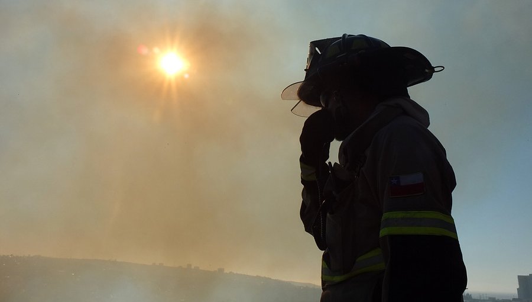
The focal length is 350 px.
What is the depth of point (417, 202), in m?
0.832
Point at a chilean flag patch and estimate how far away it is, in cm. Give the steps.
Position in the image: (406, 185)
Edges: (389, 188), (424, 182)
Size in the image = sqrt((424 - 389)^2 + (188 - 182)^2) = 36 px
Real size: about 8.6 cm
Distance from the camera = focal length * real size / size in the image = 350 * 8.6 / 36 = 83.6 cm
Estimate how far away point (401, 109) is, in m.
1.065
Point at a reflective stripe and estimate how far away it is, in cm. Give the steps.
Position in the image: (418, 224)
Edges: (380, 222), (454, 225)
Size in the image = sqrt((454 - 380)^2 + (225 - 222)^2) = 74 px
Real size: about 16.9 cm
Distance from the camera = focal length * real size / size in the image = 350 * 16.9 / 74 = 79.9 cm
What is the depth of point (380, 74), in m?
1.200
